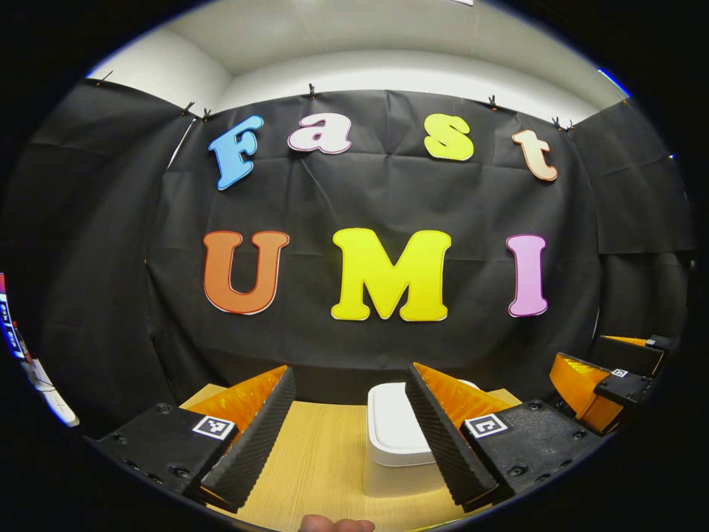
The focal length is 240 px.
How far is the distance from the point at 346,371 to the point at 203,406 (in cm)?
60.0

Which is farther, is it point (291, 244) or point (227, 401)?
point (291, 244)

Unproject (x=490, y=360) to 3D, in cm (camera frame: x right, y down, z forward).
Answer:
(42.9, 33.6, 60.1)

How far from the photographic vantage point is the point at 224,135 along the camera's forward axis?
664mm

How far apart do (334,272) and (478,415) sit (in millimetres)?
573

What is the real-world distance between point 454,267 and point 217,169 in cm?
85.4

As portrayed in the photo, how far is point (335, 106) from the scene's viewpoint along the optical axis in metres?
0.679

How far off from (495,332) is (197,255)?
0.939 metres

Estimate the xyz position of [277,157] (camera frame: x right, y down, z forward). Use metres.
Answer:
(-0.250, -0.403, 0.665)

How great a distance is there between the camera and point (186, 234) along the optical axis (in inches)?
23.91

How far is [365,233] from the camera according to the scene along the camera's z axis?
2.089 ft

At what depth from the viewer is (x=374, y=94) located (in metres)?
0.662

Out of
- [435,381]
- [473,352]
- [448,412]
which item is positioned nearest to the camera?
[448,412]

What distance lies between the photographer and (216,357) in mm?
596

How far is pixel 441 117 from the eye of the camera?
65.3 centimetres

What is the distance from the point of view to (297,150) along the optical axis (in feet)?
2.194

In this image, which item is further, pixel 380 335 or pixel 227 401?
pixel 380 335

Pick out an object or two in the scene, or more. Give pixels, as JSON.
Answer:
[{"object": "white ceiling", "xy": [386, 37]}, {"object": "bench", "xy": [319, 465]}]
